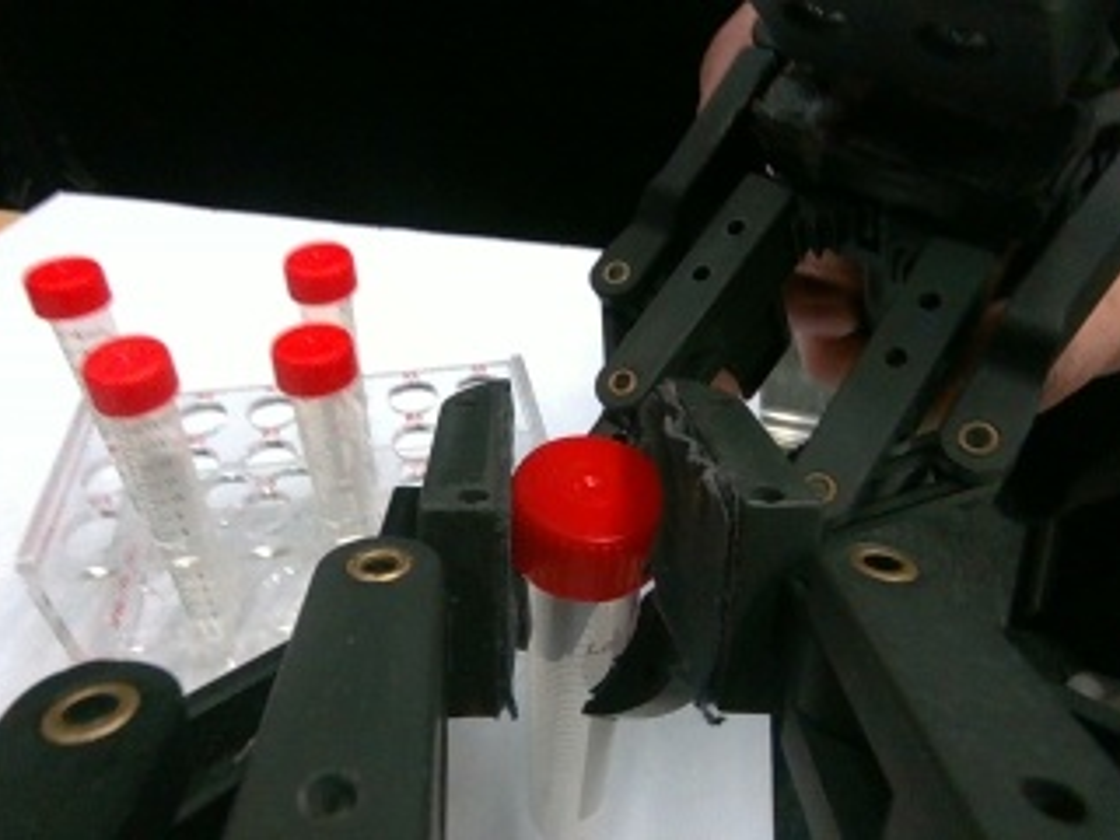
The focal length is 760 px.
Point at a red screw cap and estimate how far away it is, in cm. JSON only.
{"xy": [68, 288], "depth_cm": 21.6}
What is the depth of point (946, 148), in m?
0.118
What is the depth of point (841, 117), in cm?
12.8
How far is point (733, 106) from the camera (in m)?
0.140
